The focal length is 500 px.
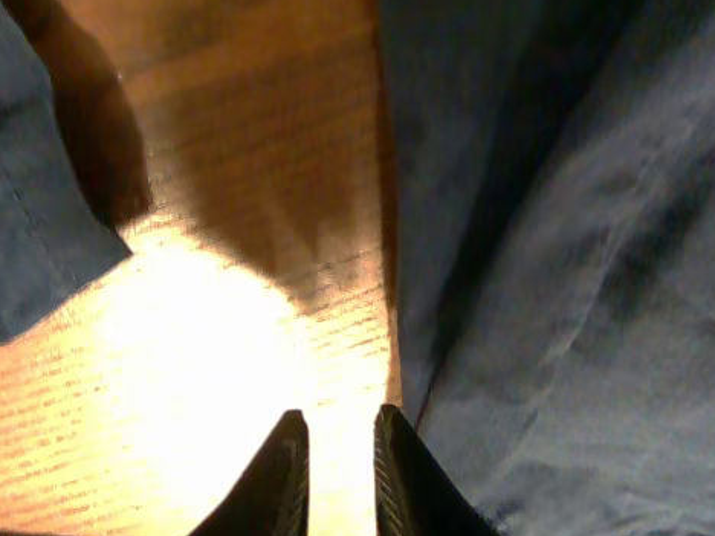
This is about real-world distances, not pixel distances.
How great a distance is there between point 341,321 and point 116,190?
56mm

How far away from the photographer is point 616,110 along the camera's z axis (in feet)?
0.27

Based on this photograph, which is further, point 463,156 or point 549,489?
point 549,489

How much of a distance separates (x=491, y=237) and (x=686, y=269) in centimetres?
4.5

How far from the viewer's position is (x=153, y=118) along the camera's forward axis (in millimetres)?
92

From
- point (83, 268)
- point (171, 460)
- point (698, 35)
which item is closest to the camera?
point (698, 35)

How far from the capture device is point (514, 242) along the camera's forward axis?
92 millimetres

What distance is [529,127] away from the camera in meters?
0.09

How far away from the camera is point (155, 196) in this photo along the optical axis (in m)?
0.10

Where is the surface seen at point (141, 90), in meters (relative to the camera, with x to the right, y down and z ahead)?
(-0.040, -0.033, 0.090)

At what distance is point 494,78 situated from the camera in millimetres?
89

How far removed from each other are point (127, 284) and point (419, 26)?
0.258 feet

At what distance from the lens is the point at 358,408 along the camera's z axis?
0.416 ft

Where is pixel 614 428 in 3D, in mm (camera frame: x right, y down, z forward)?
(62, 39, 121)

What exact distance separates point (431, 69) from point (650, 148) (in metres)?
0.04

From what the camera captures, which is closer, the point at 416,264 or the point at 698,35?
the point at 698,35

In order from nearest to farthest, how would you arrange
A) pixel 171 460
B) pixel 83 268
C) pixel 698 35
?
pixel 698 35
pixel 83 268
pixel 171 460

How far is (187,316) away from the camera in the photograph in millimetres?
111

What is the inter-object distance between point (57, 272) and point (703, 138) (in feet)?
0.43

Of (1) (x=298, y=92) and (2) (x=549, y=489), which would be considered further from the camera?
(2) (x=549, y=489)

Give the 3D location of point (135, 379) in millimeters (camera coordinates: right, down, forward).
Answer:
(-53, 26, 115)

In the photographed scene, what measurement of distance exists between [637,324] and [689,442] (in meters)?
0.04

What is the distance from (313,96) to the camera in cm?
9.5
